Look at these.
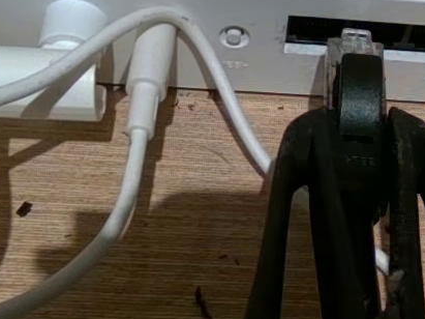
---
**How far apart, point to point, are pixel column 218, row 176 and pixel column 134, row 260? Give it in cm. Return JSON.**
{"answer_cm": 2.6}

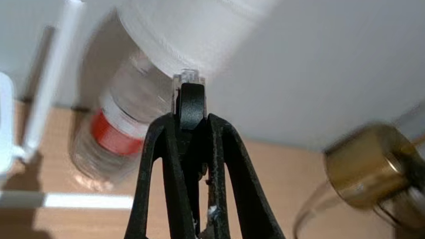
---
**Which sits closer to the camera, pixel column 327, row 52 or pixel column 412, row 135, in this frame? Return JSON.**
{"answer": "pixel column 327, row 52"}

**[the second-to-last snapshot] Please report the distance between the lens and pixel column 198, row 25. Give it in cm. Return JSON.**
{"answer_cm": 14.6}

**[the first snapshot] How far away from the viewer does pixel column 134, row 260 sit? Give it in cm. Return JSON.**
{"answer_cm": 14.1}

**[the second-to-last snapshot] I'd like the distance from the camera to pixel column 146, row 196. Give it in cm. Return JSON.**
{"answer_cm": 14.9}

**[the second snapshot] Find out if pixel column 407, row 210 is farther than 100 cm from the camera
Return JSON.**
{"answer": false}

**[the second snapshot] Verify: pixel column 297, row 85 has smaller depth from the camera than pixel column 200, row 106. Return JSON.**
{"answer": false}

